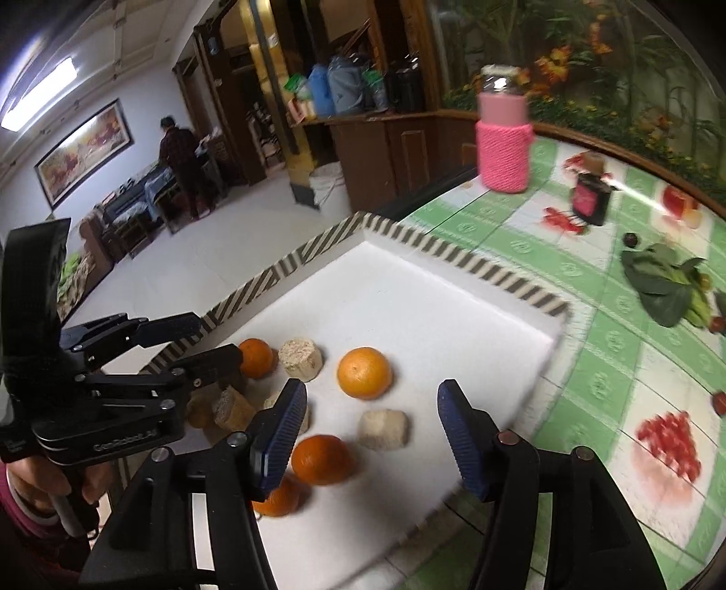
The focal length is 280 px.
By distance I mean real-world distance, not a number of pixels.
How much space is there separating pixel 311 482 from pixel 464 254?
0.191m

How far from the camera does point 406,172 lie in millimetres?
1310

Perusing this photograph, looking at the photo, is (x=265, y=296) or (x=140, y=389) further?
(x=265, y=296)

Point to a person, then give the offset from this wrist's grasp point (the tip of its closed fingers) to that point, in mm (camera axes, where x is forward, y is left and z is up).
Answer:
[181, 164], offset (2183, 2166, 1734)

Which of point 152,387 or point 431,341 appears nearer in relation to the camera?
point 152,387

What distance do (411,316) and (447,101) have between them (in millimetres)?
1313

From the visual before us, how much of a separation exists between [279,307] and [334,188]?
5.451 feet

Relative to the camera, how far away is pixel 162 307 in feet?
5.503

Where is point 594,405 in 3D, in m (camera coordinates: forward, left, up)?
(0.138, -0.153, -0.064)

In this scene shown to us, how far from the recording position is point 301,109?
1437 mm

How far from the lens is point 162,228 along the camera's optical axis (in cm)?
302.5

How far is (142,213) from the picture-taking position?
262.0 centimetres

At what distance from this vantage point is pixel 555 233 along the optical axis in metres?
0.265

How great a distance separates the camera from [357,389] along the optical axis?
0.164 meters

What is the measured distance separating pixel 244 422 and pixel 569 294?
0.284 meters

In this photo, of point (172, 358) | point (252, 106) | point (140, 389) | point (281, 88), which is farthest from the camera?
point (252, 106)

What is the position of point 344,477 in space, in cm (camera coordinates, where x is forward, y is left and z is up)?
(13.5, 1.5, -9.1)

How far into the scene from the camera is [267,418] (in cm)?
8.7
